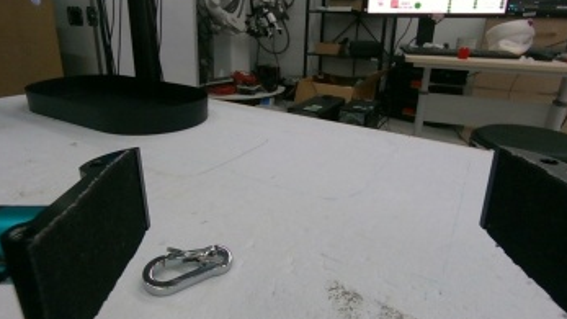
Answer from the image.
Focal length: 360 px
Before I go further, how long is the small silver metal carabiner clip? No need to be exact.

Best guess, 5 cm.

